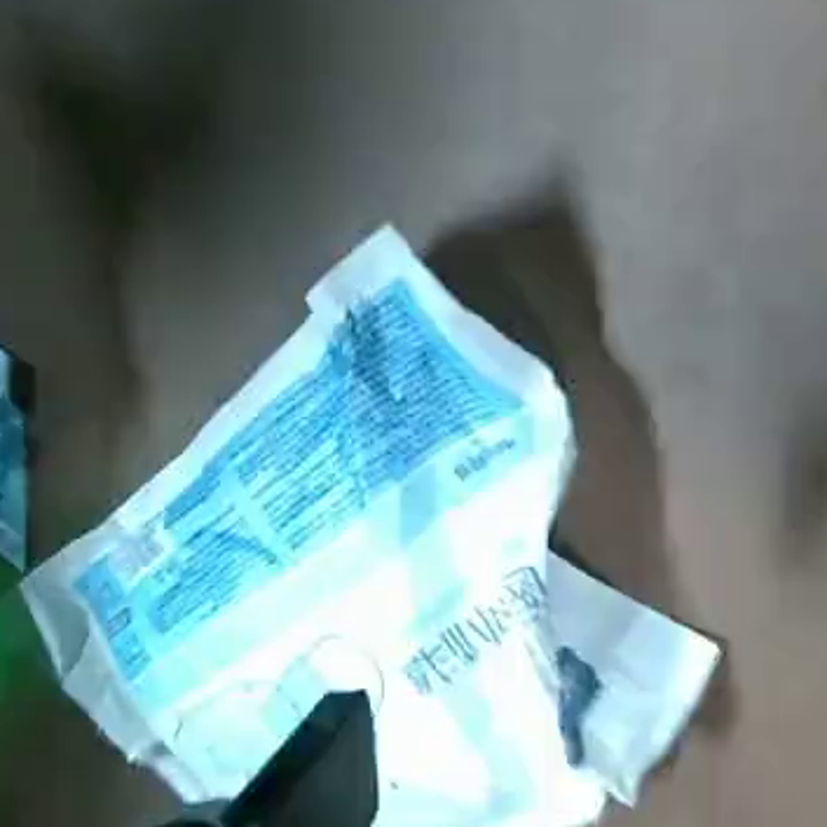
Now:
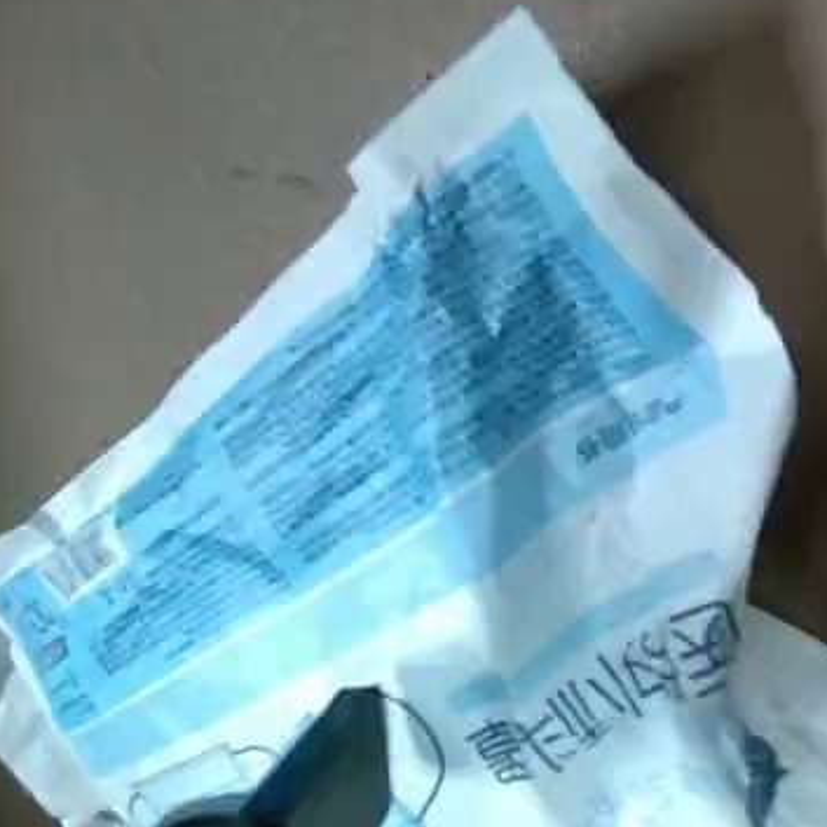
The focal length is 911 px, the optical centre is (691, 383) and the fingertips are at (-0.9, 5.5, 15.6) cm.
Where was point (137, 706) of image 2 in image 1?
[180, 656]
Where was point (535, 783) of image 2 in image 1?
[436, 692]
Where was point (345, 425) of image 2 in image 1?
[313, 456]
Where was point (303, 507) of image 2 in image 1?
[288, 511]
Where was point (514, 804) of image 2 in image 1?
[427, 707]
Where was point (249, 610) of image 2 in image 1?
[255, 583]
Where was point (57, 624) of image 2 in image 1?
[123, 598]
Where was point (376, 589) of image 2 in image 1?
[335, 565]
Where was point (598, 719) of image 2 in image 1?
[474, 647]
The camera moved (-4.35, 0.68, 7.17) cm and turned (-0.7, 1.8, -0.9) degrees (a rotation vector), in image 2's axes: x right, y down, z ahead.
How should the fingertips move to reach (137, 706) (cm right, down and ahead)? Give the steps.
In image 1: (180, 656)
Lens distortion: small
Corrected for the turn = (180, 656) rotated by (0.7, -1.8, 0.9) degrees = (139, 640)
Parallax in y = 640 − 706 = -66 px
Pixels from centre = 640 − 383 = 257 px
Depth = (focal length × move down − pixels from centre × move ahead) ÷ parallax = (911 × 0.68 − 257 × 7.17) ÷ (-66) = (619.48 − 1842.69) ÷ (-66) = -1223.21 ÷ (-66) = 18.5 cm
Right of the camera ≈ -11.4 cm
Down from the camera ≈ 6.6 cm
From the fingertips = (right, down, depth) − fingertips = (-11.4, 6.6, 18.5) − (-0.9, 5.5, 15.6) = (-10.5, 1.1, 2.9) cm
Is that point where the fingertips would close? no
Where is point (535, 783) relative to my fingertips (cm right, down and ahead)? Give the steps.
In image 1: (436, 692)
Lens distortion: small
Corrected for the turn = (436, 692) rotated by (0.7, -1.8, 0.9) degrees = (401, 678)
Parallax in x = 401 − 535 = -134 px
Pixels from centre = 401 − 691 = -290 px
Depth = (focal length × move right − pixels from centre × move ahead) ÷ parallax = (911 × (-4.35) − (-290) × 7.17) ÷ (-134) = (-3962.85 − (-2079.3)) ÷ (-134) = -1883.55 ÷ (-134) = 14.1 cm
Right of the camera = (x − centre x) × depth ÷ focal length = (535 − 691) × 14.1 ÷ 911 = -2.4 cm
Down from the camera = (y − centre y) × depth ÷ focal length = (783 − 383) × 14.1 ÷ 911 = 6.2 cm
From the fingertips = (right, down, depth) − fingertips = (-2.4, 6.2, 14.1) − (-0.9, 5.5, 15.6) = (-1.5, 0.7, -1.5) cm
Is that point where the fingertips would close? yes
